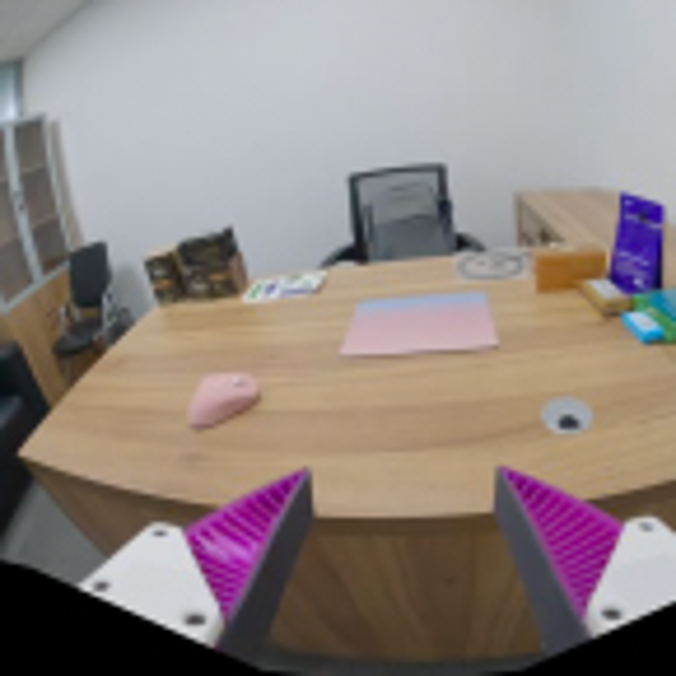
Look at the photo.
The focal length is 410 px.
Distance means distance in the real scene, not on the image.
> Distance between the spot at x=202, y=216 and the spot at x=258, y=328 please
Approx. 168.7 cm.
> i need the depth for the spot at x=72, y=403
Approx. 71.2 cm.
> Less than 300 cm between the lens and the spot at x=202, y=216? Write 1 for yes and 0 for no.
1
